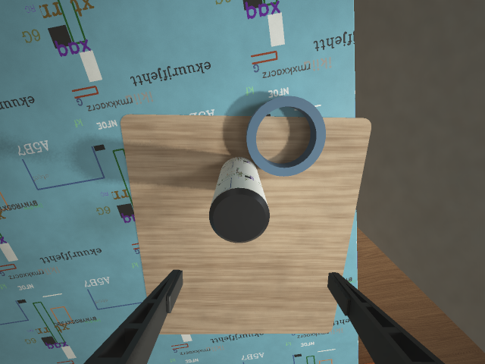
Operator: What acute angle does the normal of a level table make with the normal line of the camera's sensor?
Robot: 18 degrees
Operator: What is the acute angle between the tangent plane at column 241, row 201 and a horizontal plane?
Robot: 0 degrees
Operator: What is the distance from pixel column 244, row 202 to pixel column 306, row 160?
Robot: 5.5 inches
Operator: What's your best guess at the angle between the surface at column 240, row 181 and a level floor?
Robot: 90 degrees
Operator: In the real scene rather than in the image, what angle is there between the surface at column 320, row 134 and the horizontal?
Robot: 0 degrees
